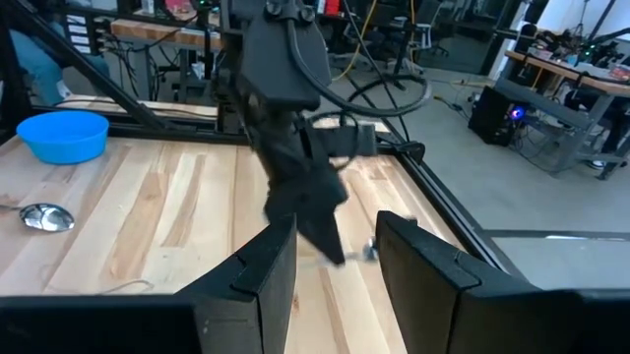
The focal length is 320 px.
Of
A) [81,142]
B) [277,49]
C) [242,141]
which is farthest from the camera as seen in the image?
[242,141]

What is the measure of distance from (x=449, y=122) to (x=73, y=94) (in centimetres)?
367.7

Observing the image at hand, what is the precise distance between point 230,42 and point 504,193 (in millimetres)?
2752

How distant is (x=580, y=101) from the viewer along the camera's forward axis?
2776mm

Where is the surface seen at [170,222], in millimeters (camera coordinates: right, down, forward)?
(-195, 64, 437)

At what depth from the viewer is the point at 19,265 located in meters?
0.344

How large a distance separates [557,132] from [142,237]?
364.5 centimetres

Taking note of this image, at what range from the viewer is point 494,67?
17.009ft

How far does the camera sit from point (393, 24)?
14.159ft

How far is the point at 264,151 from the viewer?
0.927ft

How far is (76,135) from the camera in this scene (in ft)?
1.790

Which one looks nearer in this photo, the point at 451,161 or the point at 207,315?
the point at 207,315

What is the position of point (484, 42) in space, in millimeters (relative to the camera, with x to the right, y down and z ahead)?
(2730, -2127, 5082)

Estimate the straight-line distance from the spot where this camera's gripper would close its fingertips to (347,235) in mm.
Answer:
376

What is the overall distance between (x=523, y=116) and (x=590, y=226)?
131.4 centimetres

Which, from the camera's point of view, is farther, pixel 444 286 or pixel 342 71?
pixel 342 71

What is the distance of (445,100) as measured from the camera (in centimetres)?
423.6

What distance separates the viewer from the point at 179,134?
616mm

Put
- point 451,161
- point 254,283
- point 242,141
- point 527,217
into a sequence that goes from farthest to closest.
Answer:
point 451,161 > point 527,217 > point 242,141 > point 254,283

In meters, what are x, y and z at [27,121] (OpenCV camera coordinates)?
(-0.455, -0.086, 0.503)

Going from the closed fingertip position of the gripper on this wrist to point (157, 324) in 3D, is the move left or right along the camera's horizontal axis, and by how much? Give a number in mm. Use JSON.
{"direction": "left", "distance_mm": 28}

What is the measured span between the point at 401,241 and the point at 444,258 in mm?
14

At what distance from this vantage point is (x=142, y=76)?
1.582m

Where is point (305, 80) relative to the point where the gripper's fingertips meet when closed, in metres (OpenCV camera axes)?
(-0.016, -0.083, 0.106)

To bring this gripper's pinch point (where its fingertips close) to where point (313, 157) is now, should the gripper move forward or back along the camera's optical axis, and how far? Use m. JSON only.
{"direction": "forward", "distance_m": 0.171}

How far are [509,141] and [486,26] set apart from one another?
2627mm

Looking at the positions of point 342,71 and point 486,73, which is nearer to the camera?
point 342,71
